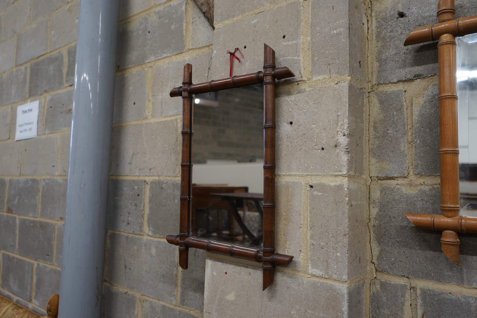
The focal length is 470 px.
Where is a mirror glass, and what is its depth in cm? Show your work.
Location: (228, 166)
Opposite edges: (226, 242), (229, 89)
Span in the image = √((229 - 226)² + (242 - 89)²) = 153 px
Physical span ≈ 35.2 cm
Depth = focal length × physical span / span in the image = 470 × 35.2 / 153 = 108.1 cm
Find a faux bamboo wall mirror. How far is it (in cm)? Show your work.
Location: (229, 166)
Opposite edges: (229, 254), (265, 44)
Span in the image = √((265 - 229)² + (254 - 44)²) = 213 px
Physical span ≈ 48.7 cm
Depth = focal length × physical span / span in the image = 470 × 48.7 / 213 = 107.5 cm
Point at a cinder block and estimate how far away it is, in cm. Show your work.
Location: (337, 230)
Opposite edges: (336, 183), (338, 279)
Span in the image = √((338 - 336)² + (279 - 183)²) = 96 px
Physical span ≈ 19.1 cm
Depth = focal length × physical span / span in the image = 470 × 19.1 / 96 = 93.5 cm
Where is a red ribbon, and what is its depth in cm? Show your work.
Location: (234, 56)
Opposite edges: (229, 76), (236, 47)
Span in the image = √((236 - 229)² + (76 - 47)²) = 30 px
Physical span ≈ 7.0 cm
Depth = focal length × physical span / span in the image = 470 × 7.0 / 30 = 109.7 cm
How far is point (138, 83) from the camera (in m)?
1.428
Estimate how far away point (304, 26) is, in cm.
99.9
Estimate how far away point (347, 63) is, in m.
0.939
